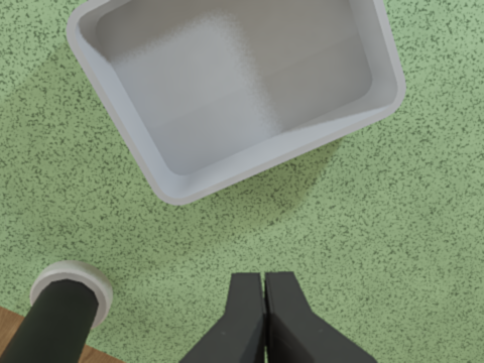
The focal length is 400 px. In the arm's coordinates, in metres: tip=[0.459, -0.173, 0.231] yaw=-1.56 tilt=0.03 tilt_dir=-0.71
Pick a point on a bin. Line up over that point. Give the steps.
Bin: pixel (234, 82)
Going straight down, the gripper lands at: (227, 98)
Offset right in the image ≈ 0.007 m
Offset up in the image ≈ 0.015 m
Image right, in the arm's axes = (cos(yaw), sin(yaw)) = (cos(-1.56), sin(-1.56)) = (0.011, -1.000)
Image up, in the arm's axes = (-sin(yaw), cos(yaw)) = (1.000, 0.011)
Move = offset right · image right + offset up · image up = 0.007 · (0.011, -1.000) + 0.015 · (1.000, 0.011) = (0.015, -0.007) m
New position = tip + move = (0.459, -0.173) + (0.015, -0.007) = (0.474, -0.180) m
Distance to move = √(0.015² + (-0.007)²) = 0.017 m
Already lined up (within 0.02 m)? 0.017 < 0.02, so yes
